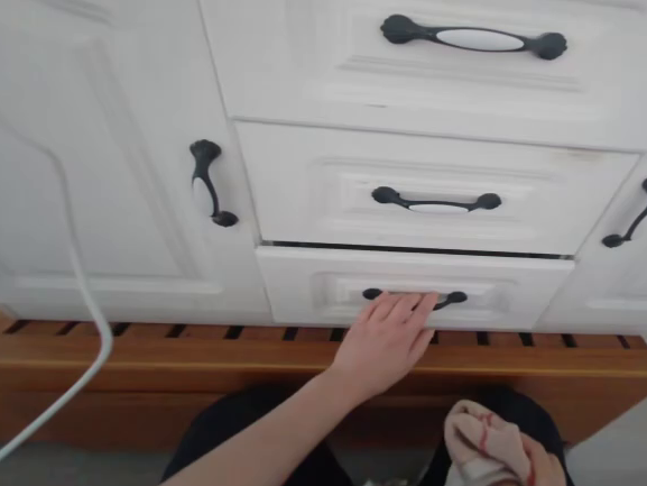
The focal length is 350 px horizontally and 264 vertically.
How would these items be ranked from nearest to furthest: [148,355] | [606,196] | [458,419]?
1. [606,196]
2. [458,419]
3. [148,355]

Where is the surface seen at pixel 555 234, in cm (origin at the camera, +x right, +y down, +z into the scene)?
(27.7, -0.5, 37.6)

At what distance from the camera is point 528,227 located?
372 millimetres

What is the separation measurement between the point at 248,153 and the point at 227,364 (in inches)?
17.72

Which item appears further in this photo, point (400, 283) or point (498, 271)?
point (400, 283)

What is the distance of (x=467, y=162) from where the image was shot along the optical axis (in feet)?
1.013

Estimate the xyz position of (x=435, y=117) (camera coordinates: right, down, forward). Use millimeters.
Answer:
(91, -142, 271)

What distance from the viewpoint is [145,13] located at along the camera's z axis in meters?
0.257

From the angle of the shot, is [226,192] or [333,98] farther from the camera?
[226,192]

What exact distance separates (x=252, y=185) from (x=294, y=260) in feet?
0.489

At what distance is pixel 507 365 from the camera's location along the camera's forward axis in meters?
0.600

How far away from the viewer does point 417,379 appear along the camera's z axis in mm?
658

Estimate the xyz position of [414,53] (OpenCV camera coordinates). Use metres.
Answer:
(0.060, -0.183, 0.220)

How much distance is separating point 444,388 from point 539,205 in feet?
1.607

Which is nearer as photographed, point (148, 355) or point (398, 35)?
point (398, 35)

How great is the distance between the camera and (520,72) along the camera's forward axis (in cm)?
21.1

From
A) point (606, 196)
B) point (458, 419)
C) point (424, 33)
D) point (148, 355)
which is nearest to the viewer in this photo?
point (424, 33)

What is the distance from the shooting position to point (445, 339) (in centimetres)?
64.6

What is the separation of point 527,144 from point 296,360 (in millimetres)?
543

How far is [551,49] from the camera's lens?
0.184m

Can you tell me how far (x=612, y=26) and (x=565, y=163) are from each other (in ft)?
0.532

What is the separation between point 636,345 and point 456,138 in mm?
654

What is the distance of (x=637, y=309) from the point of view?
1.634 ft
